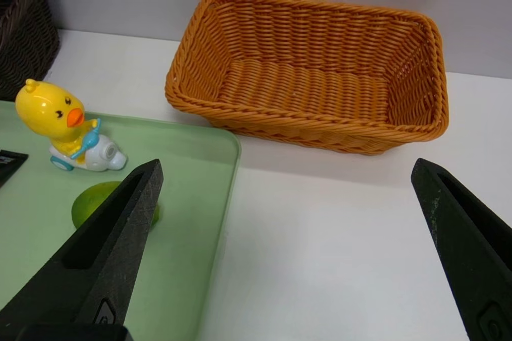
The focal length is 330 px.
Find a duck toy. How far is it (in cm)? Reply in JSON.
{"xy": [50, 110], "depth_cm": 30.9}
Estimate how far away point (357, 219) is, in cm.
36.8
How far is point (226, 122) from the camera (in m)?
0.392
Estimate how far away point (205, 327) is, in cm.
31.6
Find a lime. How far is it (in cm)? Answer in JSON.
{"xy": [92, 197], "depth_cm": 31.4}
